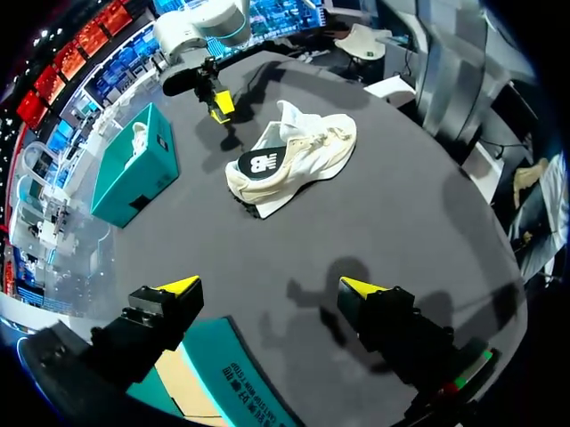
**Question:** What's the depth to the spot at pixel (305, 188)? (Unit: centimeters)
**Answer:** 36.6 centimeters

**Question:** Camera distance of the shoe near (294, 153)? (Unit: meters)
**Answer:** 0.282 meters

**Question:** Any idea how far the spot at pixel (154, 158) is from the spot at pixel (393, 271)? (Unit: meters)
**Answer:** 0.575 meters

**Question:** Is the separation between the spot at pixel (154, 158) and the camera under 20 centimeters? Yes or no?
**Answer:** no

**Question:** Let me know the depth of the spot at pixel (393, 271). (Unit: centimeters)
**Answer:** 26.5 centimeters

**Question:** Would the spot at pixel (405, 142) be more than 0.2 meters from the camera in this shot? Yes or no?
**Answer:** yes

